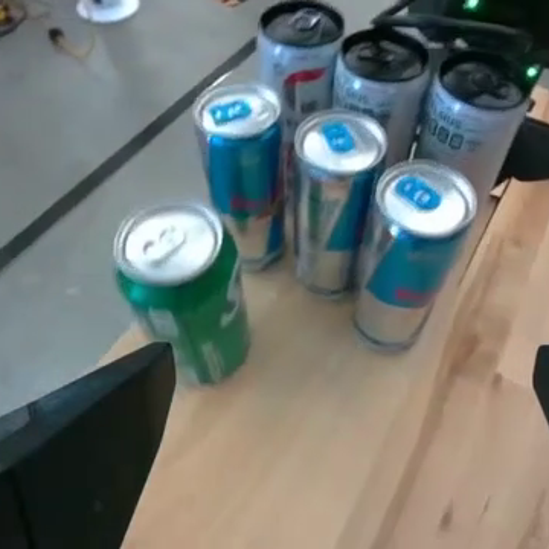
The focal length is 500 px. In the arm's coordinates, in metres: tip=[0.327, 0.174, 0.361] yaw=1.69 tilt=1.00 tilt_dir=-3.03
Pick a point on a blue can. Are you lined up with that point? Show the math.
Blue can: at (342, 139)
Going straight down, the gripper lands: below the picture
Error right in the picture ~ 0.009 m
Error up in the picture ~ 0.183 m
Picture right, in the arm's axes = (cos(yaw), sin(yaw)) = (cos(1.69), sin(1.69)) = (-0.119, 0.993)
Picture up, in the arm's axes = (-sin(yaw), cos(yaw)) = (-0.993, -0.119)
Move = error right * picture right + error up * picture up = 0.009 * (-0.119, 0.993) + 0.183 * (-0.993, -0.119) = (-0.183, -0.013) m
New position = tip + move = (0.327, 0.174) + (-0.183, -0.013) = (0.144, 0.161) m
Length of the move = sqrt((-0.183)**2 + (-0.013)**2) = 0.183 m
Lined up (within 0.02 m)? 0.183 >= 0.02, so no
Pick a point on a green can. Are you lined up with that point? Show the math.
Green can: at (176, 252)
Going straight down, the gripper lands: below the picture
Error right in the picture ~ -0.077 m
Error up in the picture ~ 0.111 m
Picture right, in the arm's axes = (cos(yaw), sin(yaw)) = (cos(1.69), sin(1.69)) = (-0.119, 0.993)
Picture up, in the arm's axes = (-sin(yaw), cos(yaw)) = (-0.993, -0.119)
Move = error right * picture right + error up * picture up = -0.077 * (-0.119, 0.993) + 0.111 * (-0.993, -0.119) = (-0.101, -0.090) m
New position = tip + move = (0.327, 0.174) + (-0.101, -0.090) = (0.226, 0.084) m
Length of the move = sqrt((-0.101)**2 + (-0.090)**2) = 0.135 m
Lined up (within 0.02 m)? 0.135 >= 0.02, so no
